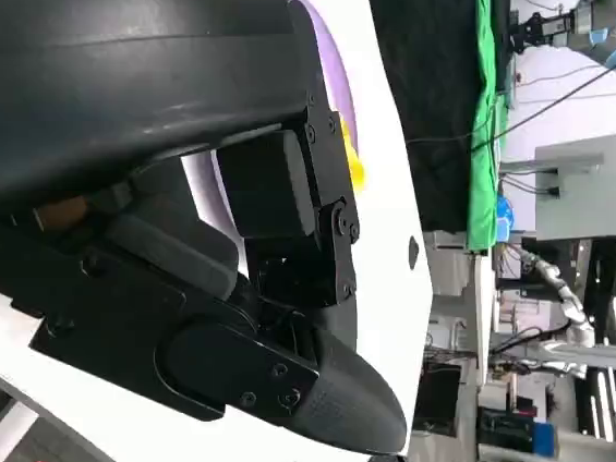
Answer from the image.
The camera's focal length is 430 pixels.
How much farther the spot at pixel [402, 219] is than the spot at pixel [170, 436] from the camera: 38.0 centimeters.
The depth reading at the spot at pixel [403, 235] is 60.5 centimeters.
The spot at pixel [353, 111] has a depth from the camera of 39.2 centimeters.
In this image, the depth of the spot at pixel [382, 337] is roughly 52.3 centimeters.
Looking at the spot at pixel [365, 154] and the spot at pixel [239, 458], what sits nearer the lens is the spot at pixel [239, 458].
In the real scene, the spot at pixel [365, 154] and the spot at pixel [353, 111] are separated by 7.4 centimeters, point to point.
